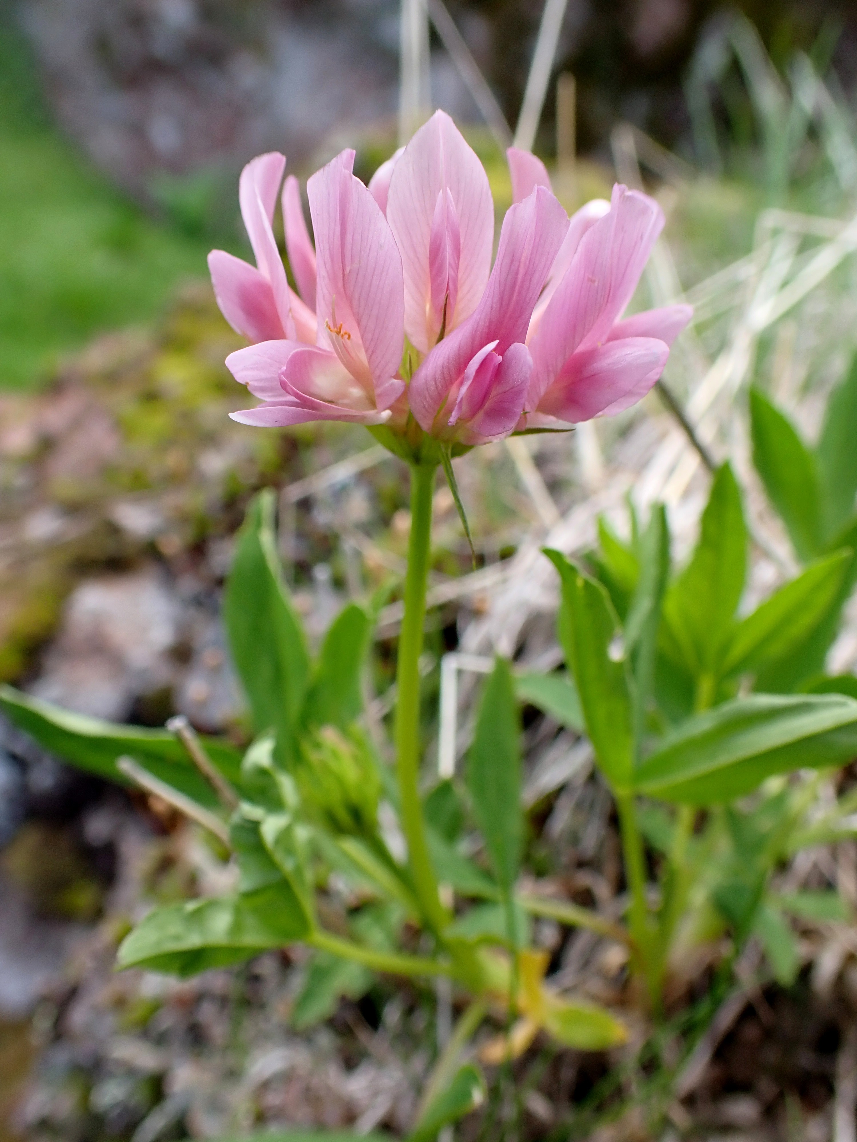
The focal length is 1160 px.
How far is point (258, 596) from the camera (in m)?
0.139
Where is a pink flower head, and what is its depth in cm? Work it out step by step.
Position in the image: (439, 296)
Endpoints: (216, 286), (689, 310)
Apparent size = sqrt((689 - 216)**2 + (310 - 286)**2) = 474 px
True size ~ 4.0 cm
Depth = focal length * true size / apparent size = 1160 * 4.0 / 474 = 9.8 cm
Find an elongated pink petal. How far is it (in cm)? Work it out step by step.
Position in the image: (357, 274)
Endpoints: (336, 158), (373, 402)
Apparent size = sqrt((373 - 336)**2 + (402 - 158)**2) = 247 px
True size ~ 2.0 cm
Depth = focal length * true size / apparent size = 1160 * 2.0 / 247 = 9.4 cm
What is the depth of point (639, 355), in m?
0.098
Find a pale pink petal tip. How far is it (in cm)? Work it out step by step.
Position in the image: (298, 241)
Endpoints: (289, 175), (310, 309)
Apparent size = sqrt((310 - 289)**2 + (309 - 175)**2) = 136 px
True size ~ 1.3 cm
Depth = focal length * true size / apparent size = 1160 * 1.3 / 136 = 11.1 cm
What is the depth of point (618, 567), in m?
0.132
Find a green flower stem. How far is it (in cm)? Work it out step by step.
Position in the image: (413, 697)
Endpoints: (413, 464), (437, 933)
Apparent size = sqrt((437 - 413)**2 + (933 - 464)**2) = 470 px
True size ~ 4.6 cm
Depth = focal length * true size / apparent size = 1160 * 4.6 / 470 = 11.4 cm
